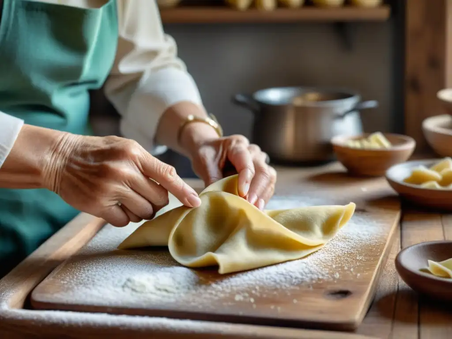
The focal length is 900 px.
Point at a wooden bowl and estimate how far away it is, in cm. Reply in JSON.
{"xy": [373, 156], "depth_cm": 140.0}
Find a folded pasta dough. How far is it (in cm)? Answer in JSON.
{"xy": [238, 231], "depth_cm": 107.2}
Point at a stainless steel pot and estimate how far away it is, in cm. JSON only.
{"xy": [303, 119], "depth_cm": 152.3}
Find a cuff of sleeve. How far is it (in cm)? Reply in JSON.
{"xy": [156, 103], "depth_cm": 137.5}
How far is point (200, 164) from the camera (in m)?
1.259
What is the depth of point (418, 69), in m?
1.744
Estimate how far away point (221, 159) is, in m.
1.248
